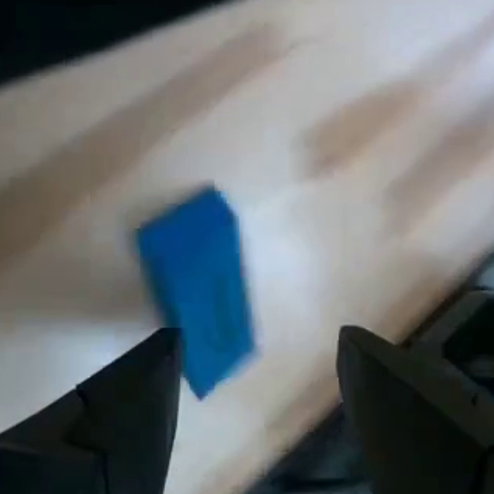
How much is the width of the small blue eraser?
0.8 inches
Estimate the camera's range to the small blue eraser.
4.3 inches
